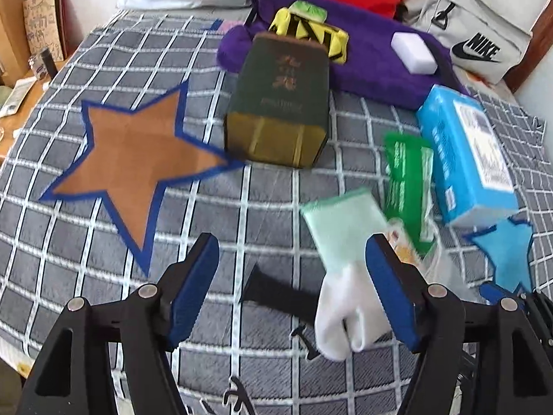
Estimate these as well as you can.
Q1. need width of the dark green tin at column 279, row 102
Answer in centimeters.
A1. ~7.6 centimeters

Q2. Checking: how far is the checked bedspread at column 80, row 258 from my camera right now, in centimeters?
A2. ~15.4 centimeters

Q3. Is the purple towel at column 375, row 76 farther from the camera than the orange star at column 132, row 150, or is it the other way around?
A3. the purple towel

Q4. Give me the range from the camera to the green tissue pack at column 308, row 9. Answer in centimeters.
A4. ~36.5 centimeters

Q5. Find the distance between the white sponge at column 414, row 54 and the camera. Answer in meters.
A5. ~0.358 meters

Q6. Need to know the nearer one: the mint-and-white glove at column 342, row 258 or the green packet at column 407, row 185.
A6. the mint-and-white glove

